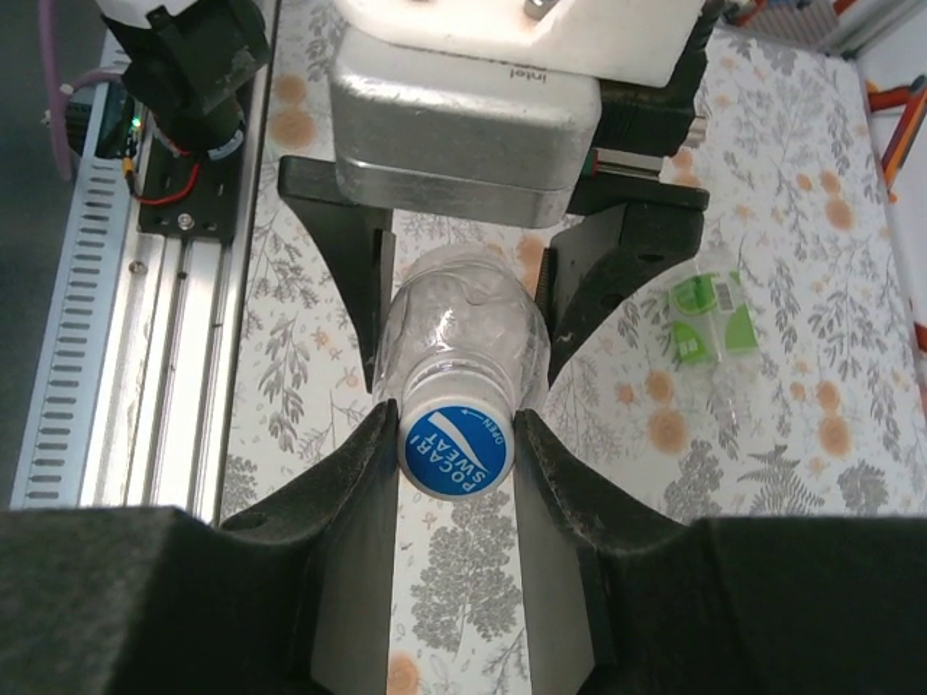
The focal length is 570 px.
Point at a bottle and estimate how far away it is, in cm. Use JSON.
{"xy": [465, 346], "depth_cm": 17.3}
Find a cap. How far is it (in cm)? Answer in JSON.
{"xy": [455, 423], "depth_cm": 13.5}
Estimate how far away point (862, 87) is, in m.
0.730
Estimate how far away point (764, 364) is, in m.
0.575
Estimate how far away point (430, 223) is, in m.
0.516
